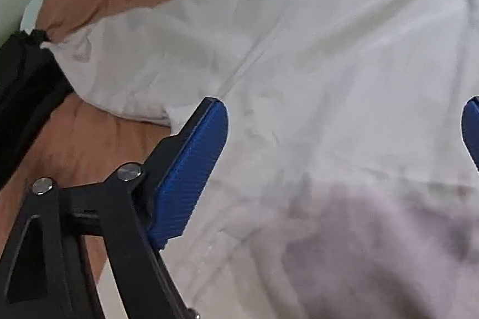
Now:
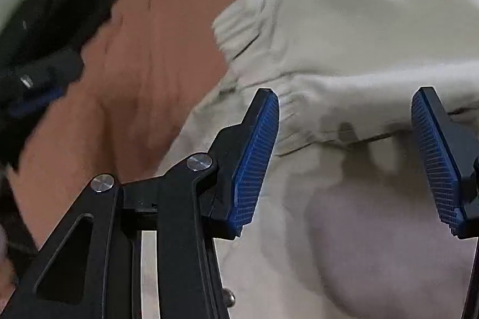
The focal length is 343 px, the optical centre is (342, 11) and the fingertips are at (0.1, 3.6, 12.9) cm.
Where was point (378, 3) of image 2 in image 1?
[309, 76]
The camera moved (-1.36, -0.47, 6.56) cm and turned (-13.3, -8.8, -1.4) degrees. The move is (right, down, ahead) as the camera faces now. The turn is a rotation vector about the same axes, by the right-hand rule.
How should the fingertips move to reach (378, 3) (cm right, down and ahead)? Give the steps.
Same point in image 1: (309, 76)
Lens distortion: too large to triangulate
Depth by eye ≈ 22.1 cm
Right of the camera = (x - centre x) × depth / focal length = (378 - 342) × 22.1 / 343 = 2.3 cm
Down from the camera = (y - centre y) × depth / focal length = (3 - 11) × 22.1 / 343 = -0.5 cm
Offset = (right, down, depth) - fingertips = (2.3, -0.5, 22.1) - (0.1, 3.6, 12.9) = (2.2, -4.1, 9.2) cm
Between the fingers? no
